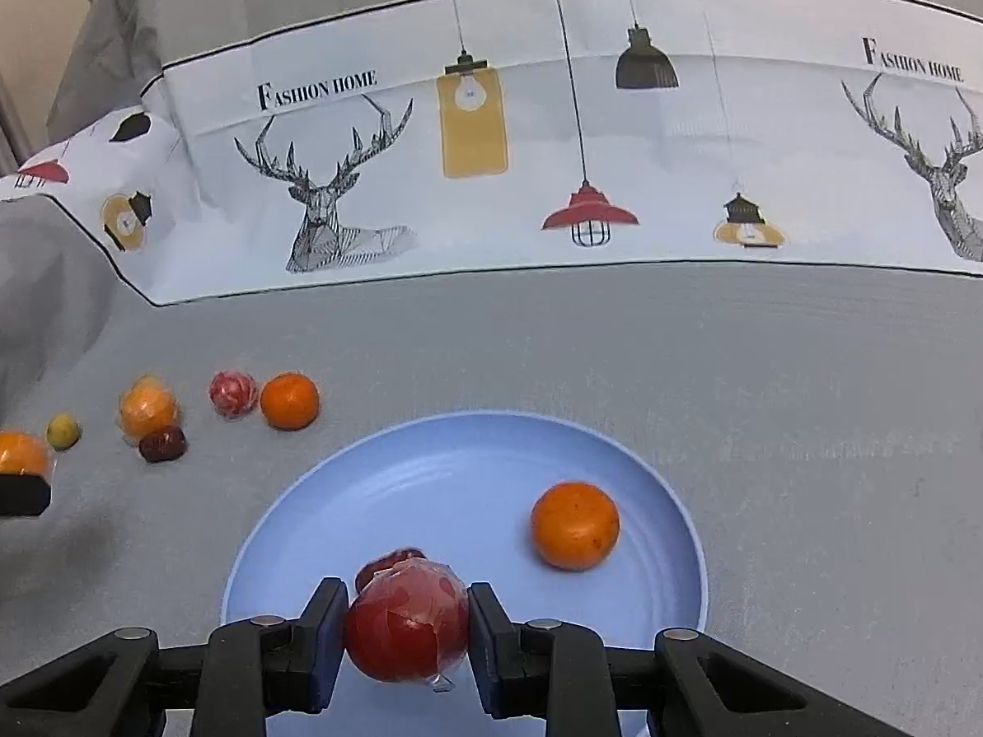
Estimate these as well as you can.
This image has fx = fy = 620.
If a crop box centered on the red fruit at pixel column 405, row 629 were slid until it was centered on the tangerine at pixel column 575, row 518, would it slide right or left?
right
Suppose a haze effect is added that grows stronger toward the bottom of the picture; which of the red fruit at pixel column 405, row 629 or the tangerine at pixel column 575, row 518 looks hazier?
the red fruit
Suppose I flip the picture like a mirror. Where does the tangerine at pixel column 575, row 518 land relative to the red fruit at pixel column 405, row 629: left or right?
left
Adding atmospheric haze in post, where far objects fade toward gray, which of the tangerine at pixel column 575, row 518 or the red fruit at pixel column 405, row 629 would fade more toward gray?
the tangerine
